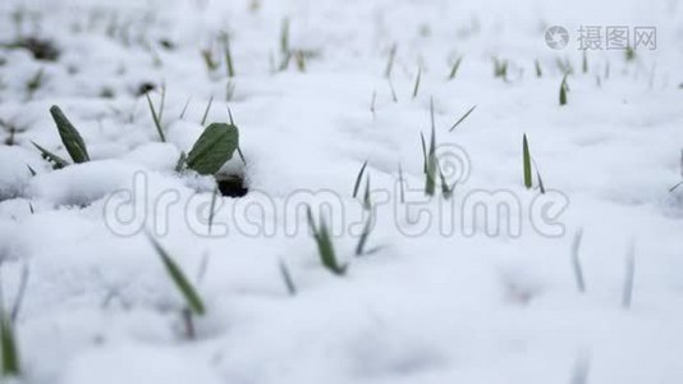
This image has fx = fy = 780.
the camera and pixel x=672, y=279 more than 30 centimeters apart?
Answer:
yep
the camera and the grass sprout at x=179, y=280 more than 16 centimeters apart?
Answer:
yep
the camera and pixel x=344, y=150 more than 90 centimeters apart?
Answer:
nope
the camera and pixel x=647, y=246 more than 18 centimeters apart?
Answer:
yep
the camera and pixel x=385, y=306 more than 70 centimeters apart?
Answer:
nope
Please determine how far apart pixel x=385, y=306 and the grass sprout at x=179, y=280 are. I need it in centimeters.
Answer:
8.8
